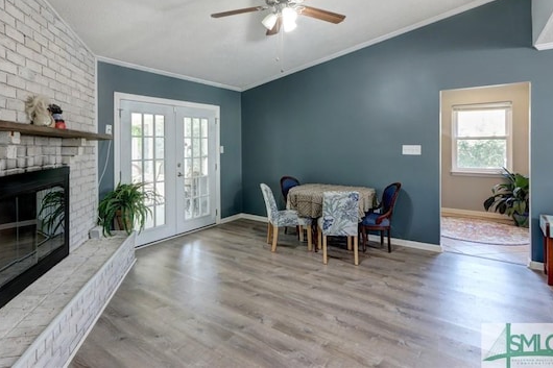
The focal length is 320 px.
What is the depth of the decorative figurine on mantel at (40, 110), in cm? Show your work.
Opposite edges: (39, 95), (39, 126)
Actual size ~ 23.0 cm
Size in the image = 126 - 95 = 31 px
Distance = focal length * actual size / size in the image = 320 * 23.0 / 31 = 237.4 cm
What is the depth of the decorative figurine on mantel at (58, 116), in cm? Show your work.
Opposite edges: (53, 103), (61, 129)
Actual size ~ 22.0 cm
Size in the image = sqrt((61 - 53)**2 + (129 - 103)**2) = 27 px
Distance = focal length * actual size / size in the image = 320 * 22.0 / 27 = 260.7 cm
